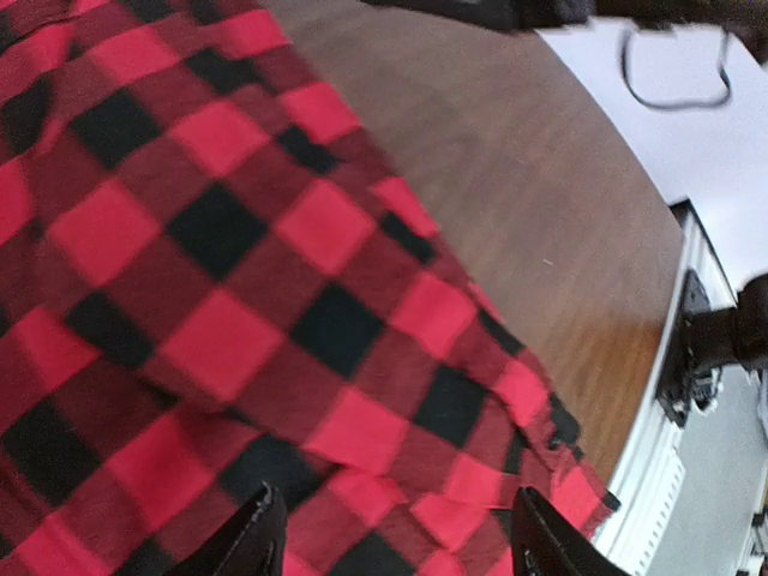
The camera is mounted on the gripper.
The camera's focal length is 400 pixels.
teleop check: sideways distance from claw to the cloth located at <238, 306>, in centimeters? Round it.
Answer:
7 centimeters left
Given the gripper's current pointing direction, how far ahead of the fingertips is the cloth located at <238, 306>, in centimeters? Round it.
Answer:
9 centimeters
